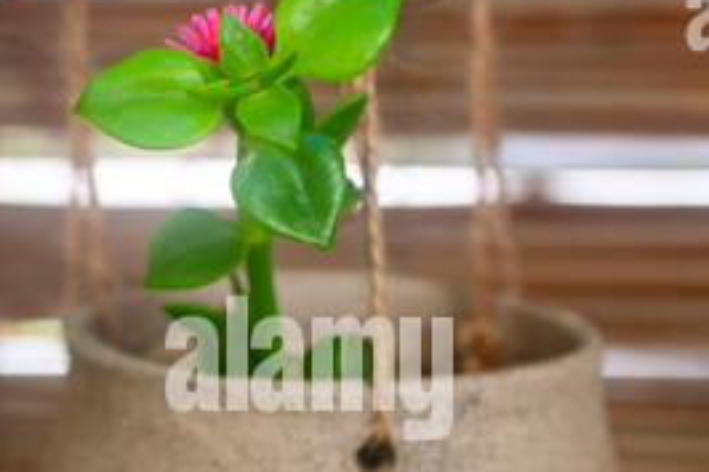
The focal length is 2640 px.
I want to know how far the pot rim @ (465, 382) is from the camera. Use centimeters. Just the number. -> 44.6
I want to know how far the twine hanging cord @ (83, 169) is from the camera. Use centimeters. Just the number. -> 51.7
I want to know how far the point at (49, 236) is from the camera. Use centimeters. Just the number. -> 63.3
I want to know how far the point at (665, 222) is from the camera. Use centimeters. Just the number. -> 61.0
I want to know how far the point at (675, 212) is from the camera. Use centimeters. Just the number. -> 61.0
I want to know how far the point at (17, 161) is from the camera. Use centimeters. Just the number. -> 63.1
